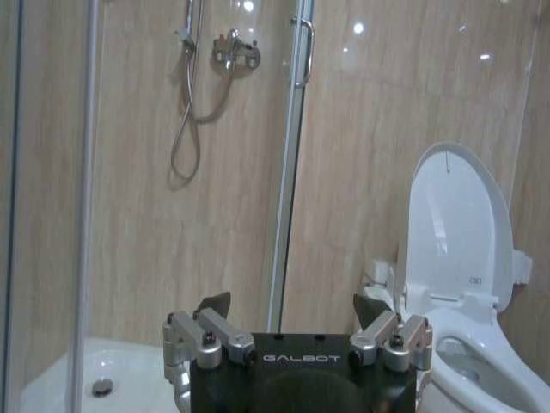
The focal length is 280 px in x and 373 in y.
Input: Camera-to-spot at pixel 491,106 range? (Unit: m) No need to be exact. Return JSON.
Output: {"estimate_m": 1.3}
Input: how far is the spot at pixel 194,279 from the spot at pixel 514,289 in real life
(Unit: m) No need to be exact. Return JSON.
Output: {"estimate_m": 1.4}
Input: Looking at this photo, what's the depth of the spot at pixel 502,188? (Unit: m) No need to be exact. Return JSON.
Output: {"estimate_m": 1.3}
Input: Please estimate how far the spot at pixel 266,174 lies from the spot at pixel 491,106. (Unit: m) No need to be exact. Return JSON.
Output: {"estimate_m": 1.1}
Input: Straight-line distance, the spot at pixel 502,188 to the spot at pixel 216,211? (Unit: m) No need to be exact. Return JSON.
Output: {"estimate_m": 1.3}
